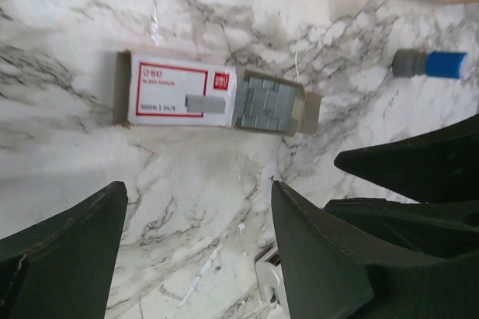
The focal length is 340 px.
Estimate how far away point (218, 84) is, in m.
0.197
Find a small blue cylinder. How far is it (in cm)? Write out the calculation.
Location: (442, 66)
Endpoints: (443, 76), (446, 52)
Size in pixels = √((446 - 443)² + (76 - 52)²) = 24 px
Physical size ≈ 2.5 cm
Depth = focal length · physical size / size in pixels = 340 · 2.5 / 24 = 35.4 cm
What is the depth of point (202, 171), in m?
0.228
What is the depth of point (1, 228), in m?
0.157
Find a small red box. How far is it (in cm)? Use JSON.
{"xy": [221, 79], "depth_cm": 19.7}
